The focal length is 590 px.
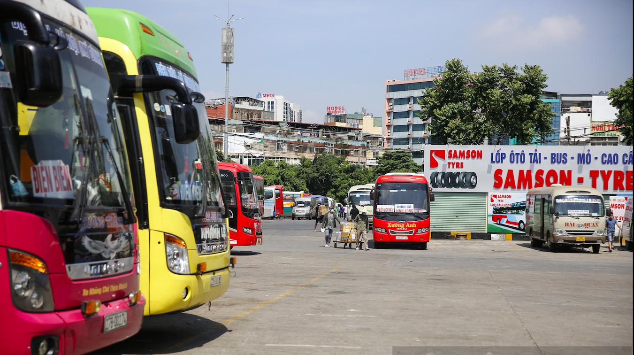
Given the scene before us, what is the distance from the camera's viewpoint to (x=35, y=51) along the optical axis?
3777mm

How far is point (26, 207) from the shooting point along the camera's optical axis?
4070mm

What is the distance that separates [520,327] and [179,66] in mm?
5817

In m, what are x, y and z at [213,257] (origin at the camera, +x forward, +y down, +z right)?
(7.00, 0.95, -1.23)

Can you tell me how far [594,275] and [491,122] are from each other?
27577 mm

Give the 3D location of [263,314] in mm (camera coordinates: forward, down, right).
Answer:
(8984, 2095, -816)

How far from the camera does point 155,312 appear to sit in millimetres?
6215

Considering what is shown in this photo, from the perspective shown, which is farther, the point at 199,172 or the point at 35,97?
the point at 199,172

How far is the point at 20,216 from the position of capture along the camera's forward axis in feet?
13.2

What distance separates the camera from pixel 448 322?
28.0 ft

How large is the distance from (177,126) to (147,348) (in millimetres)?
2791

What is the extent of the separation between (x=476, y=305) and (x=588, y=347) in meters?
3.05

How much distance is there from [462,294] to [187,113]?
7.60m

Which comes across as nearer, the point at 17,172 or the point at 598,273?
the point at 17,172

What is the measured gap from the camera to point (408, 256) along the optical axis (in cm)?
2072

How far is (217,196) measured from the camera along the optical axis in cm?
732

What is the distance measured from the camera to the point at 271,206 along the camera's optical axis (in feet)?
192

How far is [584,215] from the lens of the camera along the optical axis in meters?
23.1

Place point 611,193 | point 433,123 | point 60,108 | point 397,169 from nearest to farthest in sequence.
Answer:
1. point 60,108
2. point 611,193
3. point 433,123
4. point 397,169

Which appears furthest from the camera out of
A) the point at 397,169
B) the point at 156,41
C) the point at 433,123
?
the point at 397,169

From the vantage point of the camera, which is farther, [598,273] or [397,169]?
[397,169]

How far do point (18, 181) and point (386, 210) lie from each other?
68.5 ft

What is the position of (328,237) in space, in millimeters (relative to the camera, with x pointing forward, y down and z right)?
(24656, 2506, 491)
